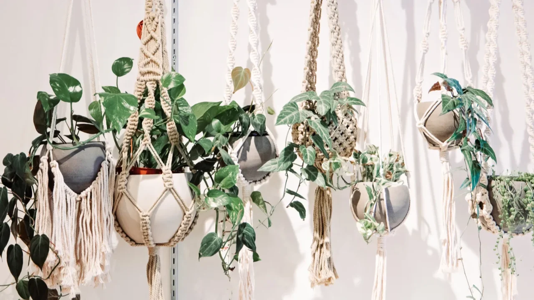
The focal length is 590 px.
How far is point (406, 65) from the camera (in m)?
1.650
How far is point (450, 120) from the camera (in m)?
1.434
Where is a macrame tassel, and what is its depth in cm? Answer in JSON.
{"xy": [449, 218], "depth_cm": 148.3}
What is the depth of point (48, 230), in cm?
116.9
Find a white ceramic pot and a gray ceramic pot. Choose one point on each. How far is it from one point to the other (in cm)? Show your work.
White ceramic pot: pixel (150, 203), depth ≈ 124.7 cm
Gray ceramic pot: pixel (78, 164), depth ≈ 118.7 cm
Offset across the image ≈ 15.7 cm
Depth offset = 124.7 - 118.7 = 6.0 cm
Distance = √(offset across the image² + depth offset²) = √(15.7² + 6.0²) = 16.8 cm
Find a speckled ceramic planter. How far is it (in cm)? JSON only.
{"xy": [391, 205], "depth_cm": 138.5}
